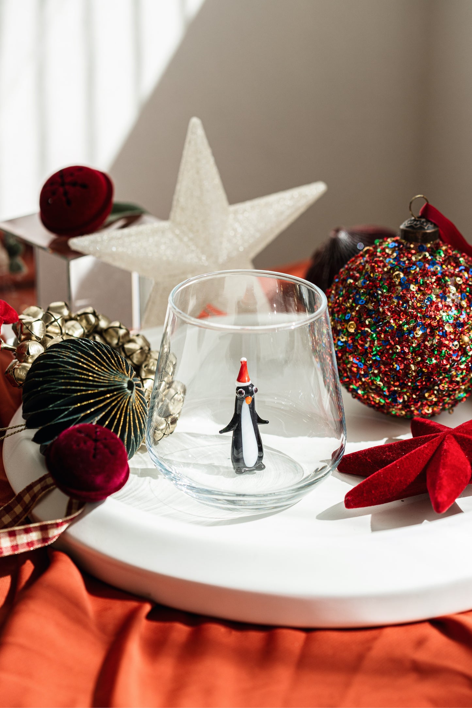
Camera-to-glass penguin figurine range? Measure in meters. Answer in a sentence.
The glass penguin figurine is at a depth of 0.480 metres.
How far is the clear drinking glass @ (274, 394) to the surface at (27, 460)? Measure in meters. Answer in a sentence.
The vector from the clear drinking glass @ (274, 394) to the surface at (27, 460) has a length of 0.115 metres.
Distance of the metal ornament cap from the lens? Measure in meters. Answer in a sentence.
The camera's distance to the metal ornament cap comes out to 0.519 metres.
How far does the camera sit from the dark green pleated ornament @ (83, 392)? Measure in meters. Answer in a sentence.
Judging by eye, the dark green pleated ornament @ (83, 392) is 0.482 metres from the camera.
